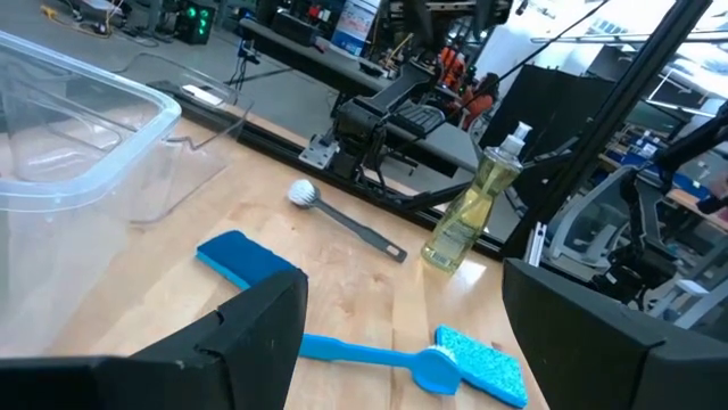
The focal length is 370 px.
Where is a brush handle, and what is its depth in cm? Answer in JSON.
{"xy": [367, 234], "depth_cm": 55.0}
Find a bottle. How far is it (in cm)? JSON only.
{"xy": [456, 234], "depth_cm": 56.8}
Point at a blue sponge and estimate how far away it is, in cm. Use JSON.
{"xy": [489, 368], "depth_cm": 40.1}
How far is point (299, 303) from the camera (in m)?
0.097
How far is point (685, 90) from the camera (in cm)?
435.9
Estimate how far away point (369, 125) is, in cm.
63.1
